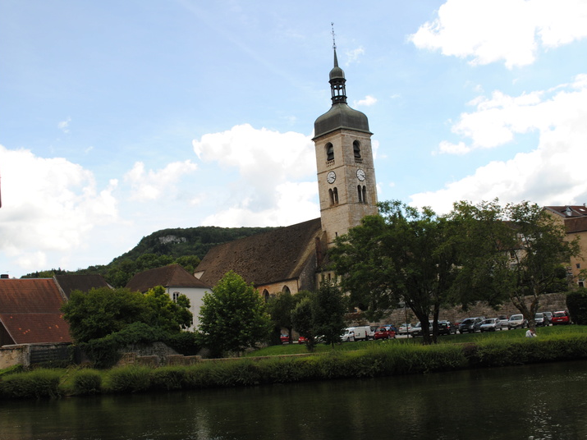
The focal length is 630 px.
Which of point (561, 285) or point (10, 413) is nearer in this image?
point (10, 413)

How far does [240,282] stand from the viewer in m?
46.4

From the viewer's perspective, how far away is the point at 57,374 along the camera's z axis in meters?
37.8

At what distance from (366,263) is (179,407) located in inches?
865

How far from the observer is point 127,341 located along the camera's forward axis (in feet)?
137

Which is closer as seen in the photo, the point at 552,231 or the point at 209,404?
the point at 209,404

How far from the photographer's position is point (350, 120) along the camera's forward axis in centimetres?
7342

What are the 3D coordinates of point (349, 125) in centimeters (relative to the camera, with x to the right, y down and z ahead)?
(646, -1098, 7305)

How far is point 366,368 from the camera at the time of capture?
105ft

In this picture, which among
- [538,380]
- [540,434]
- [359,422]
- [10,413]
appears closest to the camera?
[540,434]

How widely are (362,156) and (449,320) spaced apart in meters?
23.9

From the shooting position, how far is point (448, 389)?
23567mm

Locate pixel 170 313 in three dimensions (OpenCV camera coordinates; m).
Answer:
(-9.96, 7.61, 51.11)

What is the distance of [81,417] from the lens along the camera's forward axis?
24970 mm

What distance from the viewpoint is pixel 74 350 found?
1699 inches

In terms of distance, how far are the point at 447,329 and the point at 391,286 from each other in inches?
344

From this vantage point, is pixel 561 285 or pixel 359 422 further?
pixel 561 285

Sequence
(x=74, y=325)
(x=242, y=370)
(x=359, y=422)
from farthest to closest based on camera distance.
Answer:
(x=74, y=325) → (x=242, y=370) → (x=359, y=422)

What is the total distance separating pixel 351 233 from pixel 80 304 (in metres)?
20.1

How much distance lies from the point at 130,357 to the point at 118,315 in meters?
4.71

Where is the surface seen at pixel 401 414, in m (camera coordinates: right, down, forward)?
(3.15, 5.66, 18.32)

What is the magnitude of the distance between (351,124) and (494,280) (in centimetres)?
3732

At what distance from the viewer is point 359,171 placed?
238 ft
